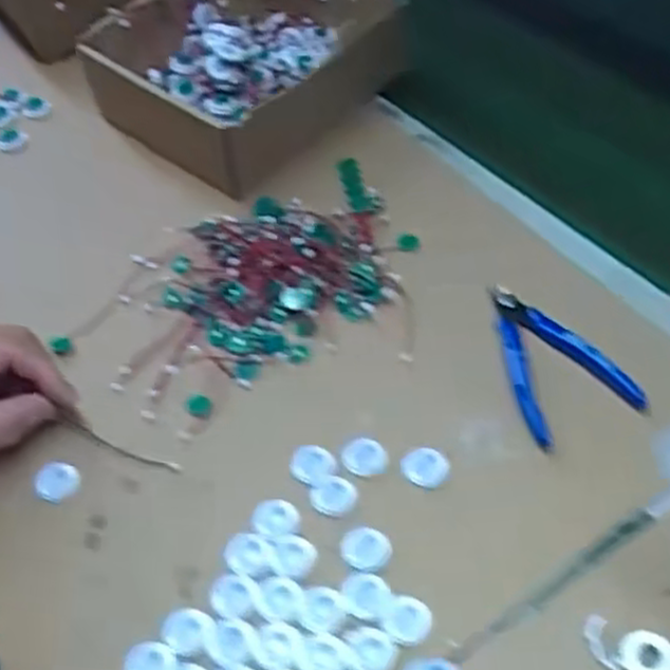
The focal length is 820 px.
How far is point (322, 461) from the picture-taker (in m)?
0.47

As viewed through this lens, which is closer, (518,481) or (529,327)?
(518,481)

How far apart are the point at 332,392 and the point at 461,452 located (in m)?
0.09

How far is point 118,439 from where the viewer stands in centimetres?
49.2

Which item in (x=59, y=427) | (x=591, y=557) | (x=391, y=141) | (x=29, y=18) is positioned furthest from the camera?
(x=29, y=18)

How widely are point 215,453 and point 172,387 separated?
0.185 feet

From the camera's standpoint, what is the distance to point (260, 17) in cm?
71.5

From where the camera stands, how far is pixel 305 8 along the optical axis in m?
0.71

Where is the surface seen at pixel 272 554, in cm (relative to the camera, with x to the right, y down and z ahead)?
(-3.3, 11.6, 43.7)

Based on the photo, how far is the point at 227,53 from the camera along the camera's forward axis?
0.67 metres

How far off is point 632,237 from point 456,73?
238mm

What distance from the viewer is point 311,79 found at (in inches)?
24.24

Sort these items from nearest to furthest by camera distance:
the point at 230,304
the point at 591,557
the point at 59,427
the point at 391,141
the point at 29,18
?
the point at 591,557 → the point at 59,427 → the point at 230,304 → the point at 391,141 → the point at 29,18

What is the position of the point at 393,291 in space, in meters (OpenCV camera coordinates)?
(0.039, -0.029, 0.540)

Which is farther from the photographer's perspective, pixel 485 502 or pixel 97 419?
pixel 97 419

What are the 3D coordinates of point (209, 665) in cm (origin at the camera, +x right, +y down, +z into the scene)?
(-6.1, 16.2, 40.5)

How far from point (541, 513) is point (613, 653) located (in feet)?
0.26

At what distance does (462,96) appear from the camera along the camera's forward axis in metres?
0.71

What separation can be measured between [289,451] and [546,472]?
0.15 metres

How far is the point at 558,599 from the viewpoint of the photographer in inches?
16.13

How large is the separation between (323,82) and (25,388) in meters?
0.32

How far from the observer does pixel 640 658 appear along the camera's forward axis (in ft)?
1.26

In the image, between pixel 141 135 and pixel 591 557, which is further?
pixel 141 135
